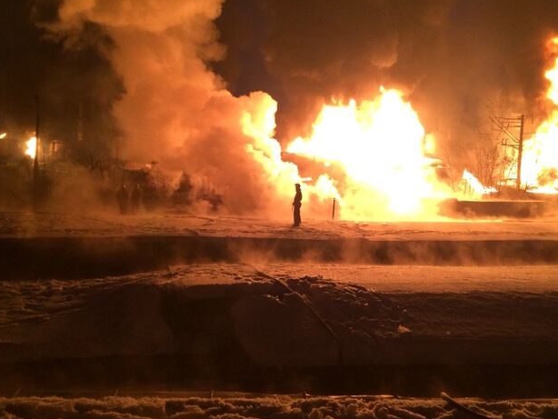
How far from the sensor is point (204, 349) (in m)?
7.99

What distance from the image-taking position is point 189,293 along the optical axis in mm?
8955

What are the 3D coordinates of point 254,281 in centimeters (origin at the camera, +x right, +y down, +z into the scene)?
(-44, 125, 941)

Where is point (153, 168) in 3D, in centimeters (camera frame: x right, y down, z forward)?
(-684, -223, 2914)

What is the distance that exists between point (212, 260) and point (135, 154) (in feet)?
56.8

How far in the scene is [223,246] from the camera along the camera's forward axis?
600 inches

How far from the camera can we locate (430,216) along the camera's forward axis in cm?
2692

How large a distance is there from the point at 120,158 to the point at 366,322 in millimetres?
25842

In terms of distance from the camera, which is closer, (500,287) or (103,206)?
(500,287)

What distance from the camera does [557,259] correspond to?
53.9ft

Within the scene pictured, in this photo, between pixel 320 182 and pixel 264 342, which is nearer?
pixel 264 342

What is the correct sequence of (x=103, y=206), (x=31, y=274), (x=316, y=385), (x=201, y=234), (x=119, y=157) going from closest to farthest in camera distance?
(x=316, y=385) → (x=31, y=274) → (x=201, y=234) → (x=103, y=206) → (x=119, y=157)

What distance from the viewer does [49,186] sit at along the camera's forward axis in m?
26.7

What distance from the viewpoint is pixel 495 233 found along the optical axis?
746 inches

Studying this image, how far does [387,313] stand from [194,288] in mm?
3196

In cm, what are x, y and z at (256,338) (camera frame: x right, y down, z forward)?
(-33, 190, 799)

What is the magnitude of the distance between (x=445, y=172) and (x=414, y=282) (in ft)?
108

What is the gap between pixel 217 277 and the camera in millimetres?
9642

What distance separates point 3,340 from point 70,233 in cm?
881

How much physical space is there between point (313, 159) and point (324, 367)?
25970 mm

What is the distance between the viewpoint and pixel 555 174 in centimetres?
4107

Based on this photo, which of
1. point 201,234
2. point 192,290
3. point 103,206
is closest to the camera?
point 192,290

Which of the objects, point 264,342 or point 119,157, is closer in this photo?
point 264,342
